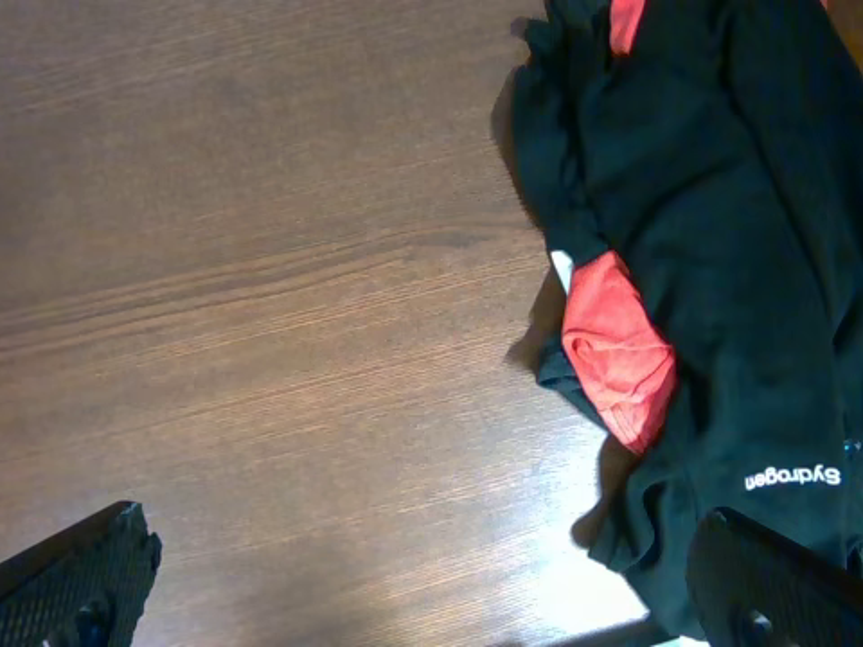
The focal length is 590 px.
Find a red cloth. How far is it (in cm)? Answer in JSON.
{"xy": [622, 358], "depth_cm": 41.7}
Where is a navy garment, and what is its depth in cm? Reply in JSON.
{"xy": [709, 162], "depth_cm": 40.8}
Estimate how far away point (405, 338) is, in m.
0.435
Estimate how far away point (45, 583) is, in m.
0.069
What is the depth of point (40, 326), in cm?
42.5
